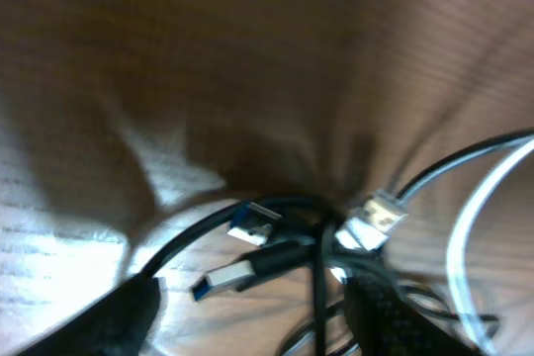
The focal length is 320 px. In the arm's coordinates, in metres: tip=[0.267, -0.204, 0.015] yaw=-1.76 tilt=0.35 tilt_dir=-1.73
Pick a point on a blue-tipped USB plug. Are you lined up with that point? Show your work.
Blue-tipped USB plug: at (229, 279)
Spot straight below the gripper: (240, 276)
Gap right in the picture ≈ -0.003 m
Gap up in the picture ≈ 0.000 m
Picture right, in the arm's axes = (cos(yaw), sin(yaw)) = (cos(-1.76), sin(-1.76)) = (-0.188, -0.982)
Picture up, in the arm's axes = (-sin(yaw), cos(yaw)) = (0.982, -0.188)
Move = gap right × picture right + gap up × picture up = -0.003 × (-0.188, -0.982) + 0.000 × (0.982, -0.188) = (0.001, 0.003) m
Goal = tip + move = (0.267, -0.204) + (0.001, 0.003) = (0.268, -0.201) m
Distance to move = √(0.001² + 0.003²) = 0.003 m
Lined up (within 0.02 m)? 0.003 < 0.02, so yes
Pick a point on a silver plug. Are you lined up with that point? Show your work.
Silver plug: at (373, 219)
Spot straight below the gripper: (240, 276)
Gap right in the picture ≈ 0.045 m
Gap up in the picture ≈ 0.014 m
Picture right, in the arm's axes = (cos(yaw), sin(yaw)) = (cos(-1.76), sin(-1.76)) = (-0.188, -0.982)
Picture up, in the arm's axes = (-sin(yaw), cos(yaw)) = (0.982, -0.188)
Move = gap right × picture right + gap up × picture up = 0.045 × (-0.188, -0.982) + 0.014 × (0.982, -0.188) = (0.005, -0.047) m
Goal = tip + move = (0.267, -0.204) + (0.005, -0.047) = (0.272, -0.251) m
Distance to move = √(0.005² + (-0.047)²) = 0.047 m
Lined up (within 0.02 m)? 0.047 ≥ 0.02, so no
